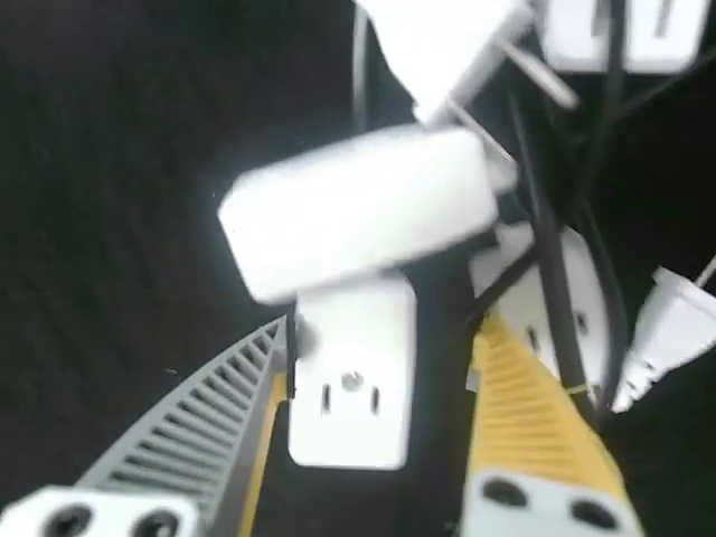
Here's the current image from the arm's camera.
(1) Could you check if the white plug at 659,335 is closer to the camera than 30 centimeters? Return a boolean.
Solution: True
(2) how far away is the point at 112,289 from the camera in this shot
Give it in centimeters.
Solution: 13.6 centimeters.
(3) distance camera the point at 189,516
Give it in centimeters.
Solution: 6.9 centimeters.
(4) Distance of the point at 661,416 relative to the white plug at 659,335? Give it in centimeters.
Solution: 3.8 centimeters.
